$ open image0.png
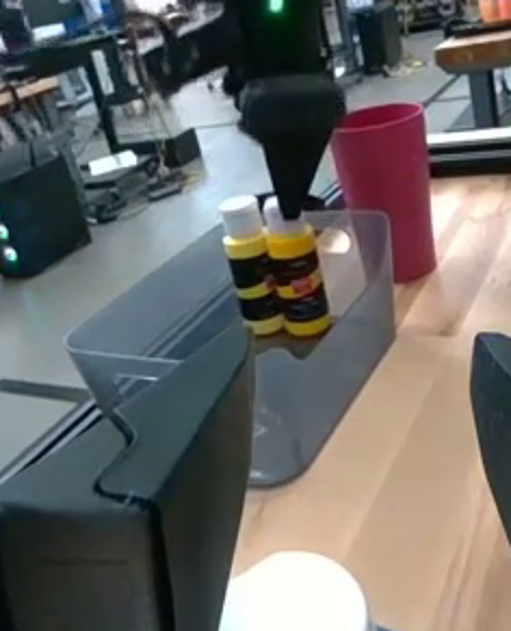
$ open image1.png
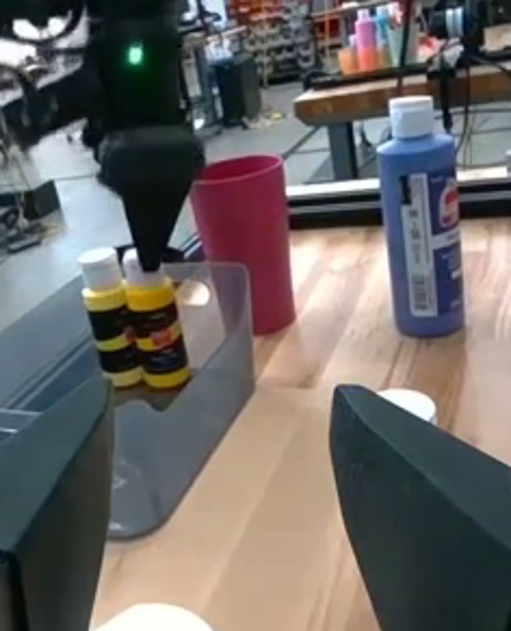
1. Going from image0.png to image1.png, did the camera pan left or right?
Right.
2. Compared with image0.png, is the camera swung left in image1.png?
No.
